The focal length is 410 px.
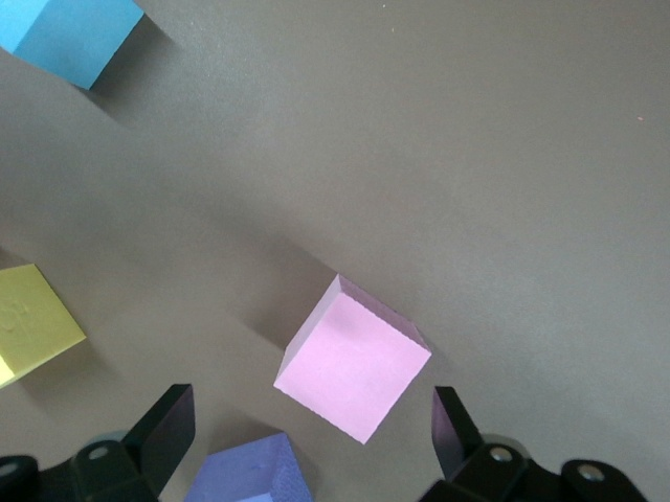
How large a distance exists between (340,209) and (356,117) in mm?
59

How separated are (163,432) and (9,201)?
23.1 cm

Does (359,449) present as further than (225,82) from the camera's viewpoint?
Yes

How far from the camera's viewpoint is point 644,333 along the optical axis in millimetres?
270

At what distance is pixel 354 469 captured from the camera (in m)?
0.286

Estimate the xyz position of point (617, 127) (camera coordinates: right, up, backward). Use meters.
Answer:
(0.176, 0.081, -0.254)

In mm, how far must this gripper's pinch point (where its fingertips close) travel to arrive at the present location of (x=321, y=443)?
138

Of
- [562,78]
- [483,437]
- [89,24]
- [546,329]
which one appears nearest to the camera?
[483,437]

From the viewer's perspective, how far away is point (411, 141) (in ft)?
0.841

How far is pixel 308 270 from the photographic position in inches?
10.54

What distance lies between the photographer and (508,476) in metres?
0.096

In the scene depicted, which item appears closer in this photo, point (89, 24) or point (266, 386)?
point (89, 24)

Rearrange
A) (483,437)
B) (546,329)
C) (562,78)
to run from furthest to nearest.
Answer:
(546,329), (562,78), (483,437)

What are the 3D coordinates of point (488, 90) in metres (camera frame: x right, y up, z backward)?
(0.094, 0.103, -0.252)

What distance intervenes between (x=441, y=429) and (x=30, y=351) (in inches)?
9.10

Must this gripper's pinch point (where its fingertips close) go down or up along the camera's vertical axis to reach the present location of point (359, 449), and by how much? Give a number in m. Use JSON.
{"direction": "down", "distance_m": 0.074}

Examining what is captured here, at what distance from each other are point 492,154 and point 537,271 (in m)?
0.082

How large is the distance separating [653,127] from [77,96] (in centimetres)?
36.5

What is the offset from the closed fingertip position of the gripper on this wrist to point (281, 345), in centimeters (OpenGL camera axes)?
(-2.8, 0.1, -11.0)

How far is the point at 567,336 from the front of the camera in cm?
27.1

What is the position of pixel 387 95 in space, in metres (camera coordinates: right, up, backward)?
(0.031, 0.100, -0.253)

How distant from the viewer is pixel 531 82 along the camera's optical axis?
0.251 meters

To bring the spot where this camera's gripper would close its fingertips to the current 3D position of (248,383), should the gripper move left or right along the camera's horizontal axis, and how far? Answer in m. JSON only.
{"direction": "left", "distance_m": 0.051}

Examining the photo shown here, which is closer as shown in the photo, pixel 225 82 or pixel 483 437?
pixel 483 437

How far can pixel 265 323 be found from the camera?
0.894ft

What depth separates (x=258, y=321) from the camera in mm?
272

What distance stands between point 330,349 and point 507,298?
0.130 meters
